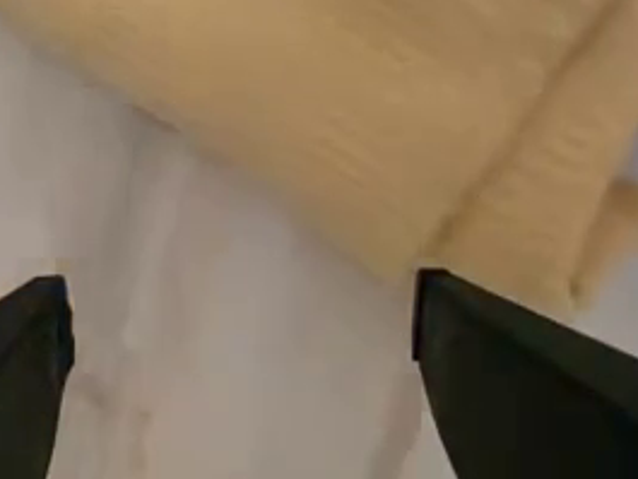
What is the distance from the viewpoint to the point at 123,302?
27.1 centimetres

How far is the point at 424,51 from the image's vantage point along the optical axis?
202 mm

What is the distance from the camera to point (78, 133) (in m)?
0.272

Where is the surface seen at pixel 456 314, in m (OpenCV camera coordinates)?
(0.015, 0.009, 0.098)

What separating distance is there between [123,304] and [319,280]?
0.069m

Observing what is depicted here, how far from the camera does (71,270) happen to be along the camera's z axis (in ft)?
0.897

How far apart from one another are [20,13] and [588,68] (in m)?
0.169

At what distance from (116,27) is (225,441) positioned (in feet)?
0.464

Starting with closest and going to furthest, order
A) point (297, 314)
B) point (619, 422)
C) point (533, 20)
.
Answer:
point (619, 422) → point (533, 20) → point (297, 314)

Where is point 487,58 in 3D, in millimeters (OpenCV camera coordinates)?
(40, -44, 198)

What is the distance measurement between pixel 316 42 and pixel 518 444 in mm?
143

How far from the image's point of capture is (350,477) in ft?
0.858

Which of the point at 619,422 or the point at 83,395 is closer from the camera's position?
the point at 619,422

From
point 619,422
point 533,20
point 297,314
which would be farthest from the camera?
point 297,314

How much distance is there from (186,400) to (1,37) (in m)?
0.152

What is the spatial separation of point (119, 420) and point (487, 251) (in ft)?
0.465

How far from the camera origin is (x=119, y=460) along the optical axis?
0.894ft

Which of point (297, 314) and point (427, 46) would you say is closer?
point (427, 46)

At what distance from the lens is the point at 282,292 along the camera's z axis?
0.263m

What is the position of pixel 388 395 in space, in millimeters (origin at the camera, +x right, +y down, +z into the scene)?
(20, 49, 259)

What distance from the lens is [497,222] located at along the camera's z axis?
208 mm

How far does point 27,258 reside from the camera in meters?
0.276
